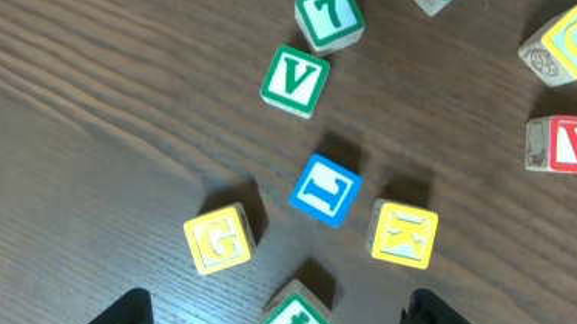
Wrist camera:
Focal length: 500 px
[request] If a sheet slid horizontally across the camera's lens and covered the yellow block at (219, 238) before the blue cube at (326, 189), which side did it come in from, left or right?
[reply] Left
[request] Which direction, as seen by the camera, would carry the yellow block at (219, 238) away from the blue cube at (326, 189) rather than toward it: right or left?
[reply] Left
